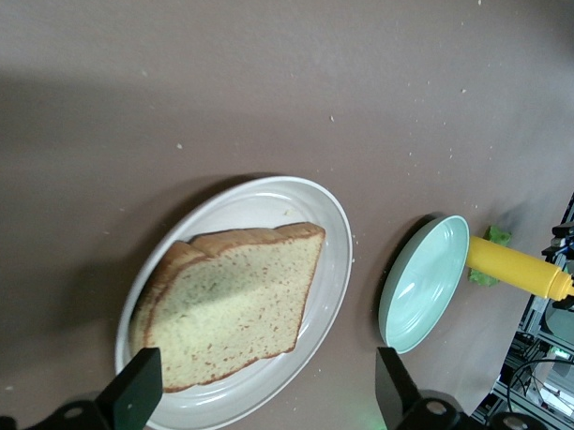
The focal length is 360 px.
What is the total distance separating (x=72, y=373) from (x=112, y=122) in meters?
0.148

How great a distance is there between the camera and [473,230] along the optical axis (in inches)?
23.90

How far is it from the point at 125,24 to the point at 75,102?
44mm

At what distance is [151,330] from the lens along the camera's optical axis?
0.210 meters

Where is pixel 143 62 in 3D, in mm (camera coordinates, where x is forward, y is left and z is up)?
(186, 73, 78)

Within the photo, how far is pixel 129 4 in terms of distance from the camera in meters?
0.174

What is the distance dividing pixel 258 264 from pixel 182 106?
0.382 ft

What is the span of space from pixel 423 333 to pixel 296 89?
0.432m

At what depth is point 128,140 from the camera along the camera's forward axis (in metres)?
0.193

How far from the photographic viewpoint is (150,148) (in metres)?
0.202

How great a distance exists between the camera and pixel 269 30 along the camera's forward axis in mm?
228

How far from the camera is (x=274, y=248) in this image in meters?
0.266

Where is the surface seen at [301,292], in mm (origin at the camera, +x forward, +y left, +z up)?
(303, -12, -65)

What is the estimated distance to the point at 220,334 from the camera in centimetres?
25.4

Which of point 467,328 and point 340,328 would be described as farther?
point 467,328

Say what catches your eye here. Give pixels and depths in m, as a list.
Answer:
- bread slice (229, 312): 0.253 m
- plate (337, 260): 0.326 m

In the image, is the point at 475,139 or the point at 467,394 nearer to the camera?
the point at 475,139

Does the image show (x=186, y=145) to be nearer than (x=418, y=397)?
No
